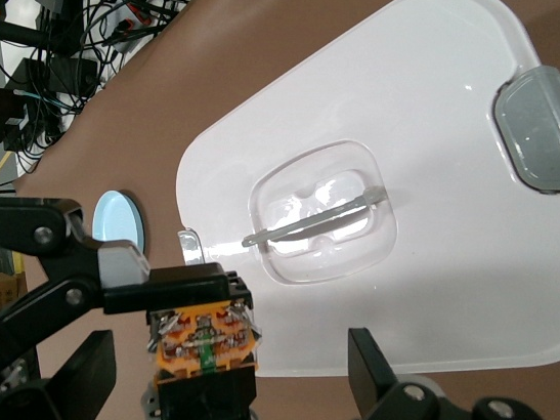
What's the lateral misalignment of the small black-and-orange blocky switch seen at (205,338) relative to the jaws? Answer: 0.6 cm to the left.
